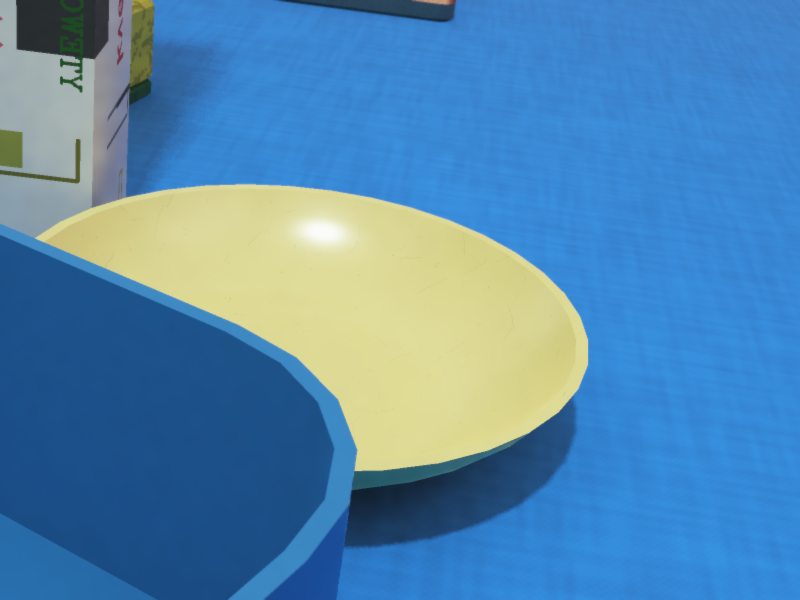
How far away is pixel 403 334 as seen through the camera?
0.343 metres

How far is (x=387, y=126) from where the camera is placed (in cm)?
50.4

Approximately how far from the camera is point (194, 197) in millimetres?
355

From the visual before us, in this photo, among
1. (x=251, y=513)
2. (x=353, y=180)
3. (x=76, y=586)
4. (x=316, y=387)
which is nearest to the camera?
(x=316, y=387)

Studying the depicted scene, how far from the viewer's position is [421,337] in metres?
0.342

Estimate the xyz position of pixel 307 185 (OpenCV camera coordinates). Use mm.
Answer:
(-32, -40, 439)

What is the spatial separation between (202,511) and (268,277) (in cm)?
13.7

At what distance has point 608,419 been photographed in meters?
0.327

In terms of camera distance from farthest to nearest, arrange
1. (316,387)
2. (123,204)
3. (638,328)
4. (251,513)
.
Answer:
1. (638,328)
2. (123,204)
3. (251,513)
4. (316,387)

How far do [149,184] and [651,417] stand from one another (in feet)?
0.622

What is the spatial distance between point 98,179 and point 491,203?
154mm

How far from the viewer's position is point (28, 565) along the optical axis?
0.245 metres

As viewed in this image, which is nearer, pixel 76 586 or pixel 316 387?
pixel 316 387

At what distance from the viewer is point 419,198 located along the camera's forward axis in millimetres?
442

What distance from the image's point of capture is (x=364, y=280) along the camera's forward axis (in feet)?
1.174

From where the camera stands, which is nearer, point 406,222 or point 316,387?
point 316,387

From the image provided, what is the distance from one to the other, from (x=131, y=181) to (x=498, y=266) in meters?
0.144

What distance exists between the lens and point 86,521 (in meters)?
0.244

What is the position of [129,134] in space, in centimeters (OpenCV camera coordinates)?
(-9.9, -6.1, 46.0)

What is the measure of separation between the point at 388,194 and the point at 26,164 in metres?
0.144

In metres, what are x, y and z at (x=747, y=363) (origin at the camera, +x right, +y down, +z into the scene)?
(0.101, 0.018, 0.365)
